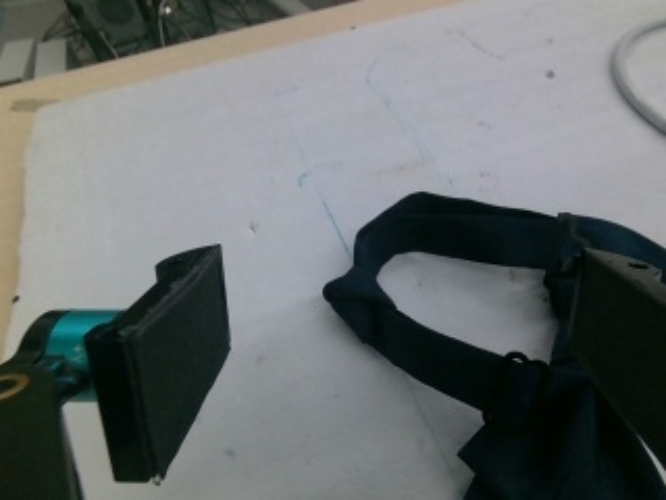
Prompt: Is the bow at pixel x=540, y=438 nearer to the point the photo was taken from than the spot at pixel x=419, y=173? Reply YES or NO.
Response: YES

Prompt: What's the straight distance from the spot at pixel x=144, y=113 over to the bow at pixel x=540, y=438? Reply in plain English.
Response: About 244 mm, straight-line.

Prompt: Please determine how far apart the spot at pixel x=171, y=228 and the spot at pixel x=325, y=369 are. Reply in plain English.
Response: I get 96 mm.

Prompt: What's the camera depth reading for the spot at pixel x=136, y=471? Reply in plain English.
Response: 69 mm.

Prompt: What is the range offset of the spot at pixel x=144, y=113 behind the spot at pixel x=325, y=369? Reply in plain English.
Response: Approximately 96 mm.

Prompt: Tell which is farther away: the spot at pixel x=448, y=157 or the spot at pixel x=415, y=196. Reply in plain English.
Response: The spot at pixel x=448, y=157 is more distant.

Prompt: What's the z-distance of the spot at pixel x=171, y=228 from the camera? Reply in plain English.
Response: Roughly 202 mm.

